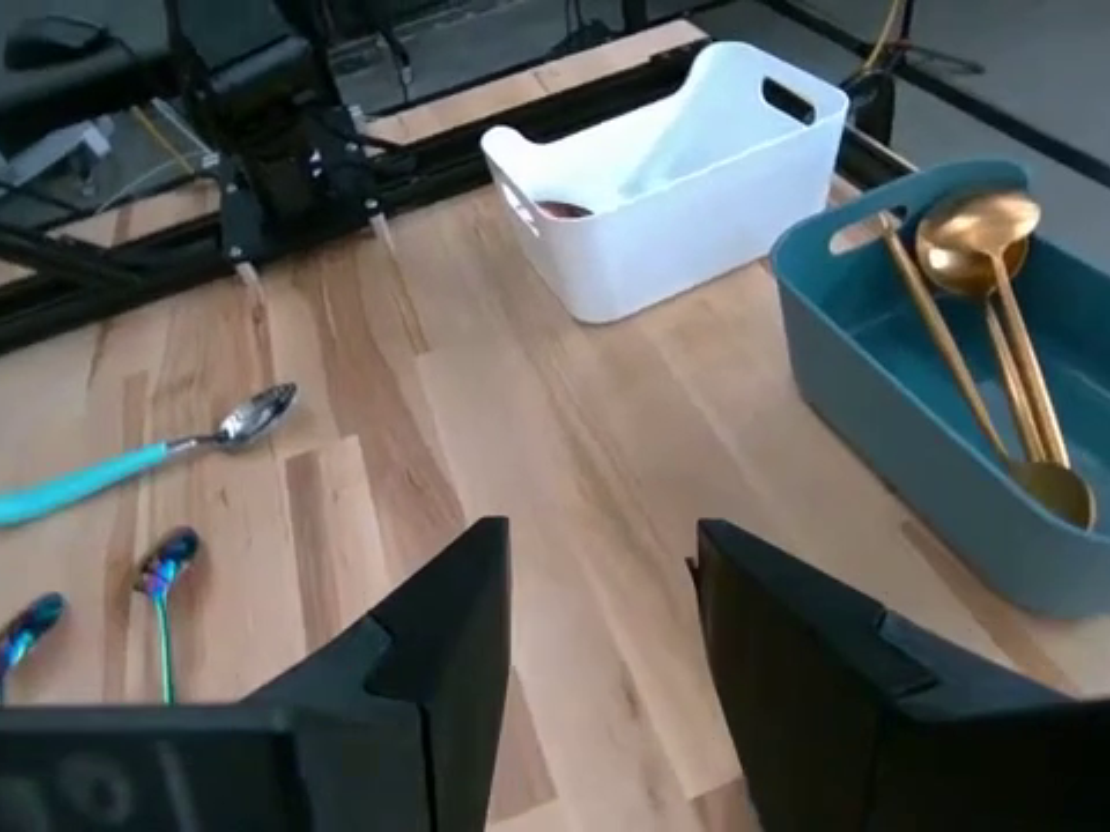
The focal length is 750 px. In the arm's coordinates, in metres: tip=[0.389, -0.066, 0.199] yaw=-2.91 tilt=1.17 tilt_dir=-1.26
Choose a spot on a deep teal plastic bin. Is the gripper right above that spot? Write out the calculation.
Deep teal plastic bin: at (990, 417)
Spot straight below the gripper: below the image
Error right in the image ≈ 0.168 m
Error up in the image ≈ 0.190 m
Image right, in the arm's axes = (cos(yaw), sin(yaw)) = (cos(-2.91), sin(-2.91)) = (-0.973, -0.230)
Image up, in the arm's axes = (-sin(yaw), cos(yaw)) = (0.230, -0.973)
Move = error right × image right + error up × image up = 0.168 × (-0.973, -0.230) + 0.190 × (0.230, -0.973) = (-0.120, -0.224) m
New position = tip + move = (0.389, -0.066) + (-0.120, -0.224) = (0.269, -0.290) m
Distance to move = √((-0.120)² + (-0.224)²) = 0.254 m
Lined up (within 0.02 m)? 0.254 ≥ 0.02, so no
